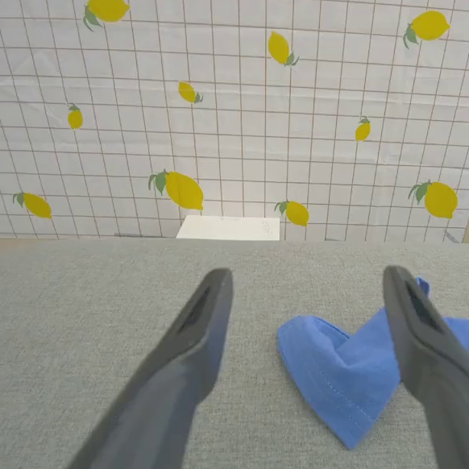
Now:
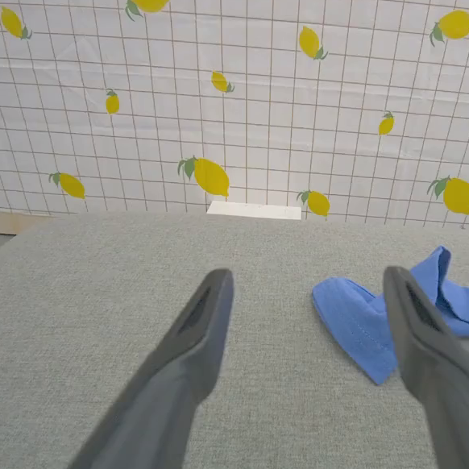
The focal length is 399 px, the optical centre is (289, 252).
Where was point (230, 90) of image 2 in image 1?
[198, 100]
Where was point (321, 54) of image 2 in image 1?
[291, 60]
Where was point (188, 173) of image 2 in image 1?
[160, 188]
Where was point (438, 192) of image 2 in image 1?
[419, 197]
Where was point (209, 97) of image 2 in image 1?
[177, 108]
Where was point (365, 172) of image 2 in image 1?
[343, 180]
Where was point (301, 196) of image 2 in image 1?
[279, 206]
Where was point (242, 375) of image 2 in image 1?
[193, 447]
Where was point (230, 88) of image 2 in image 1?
[199, 98]
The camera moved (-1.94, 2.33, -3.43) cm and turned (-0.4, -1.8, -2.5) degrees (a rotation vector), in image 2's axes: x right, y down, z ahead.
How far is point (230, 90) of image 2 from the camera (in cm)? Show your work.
In image 1: (198, 100)
Lens distortion: small
Corrected for the turn = (198, 100) rotated by (0.4, 1.8, 2.5) degrees = (218, 94)
Parallax in x = 218 − 230 = -12 px
Pixels from centre = 218 − 289 = -71 px
Depth = (focal length × move right − pixels from centre × move ahead) ÷ parallax = (399 × (-1.94) − (-71) × (-3.43)) ÷ (-12) = (-774.06 − 243.53) ÷ (-12) = -1017.59 ÷ (-12) = 84.8 cm
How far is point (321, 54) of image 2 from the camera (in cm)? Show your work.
In image 1: (291, 60)
Lens distortion: small
Corrected for the turn = (291, 60) rotated by (0.4, 1.8, 2.5) degrees = (312, 57)
Parallax in x = 312 − 321 = -9 px, too small to triangulate
Depth by eye ≈ 81.5 cm
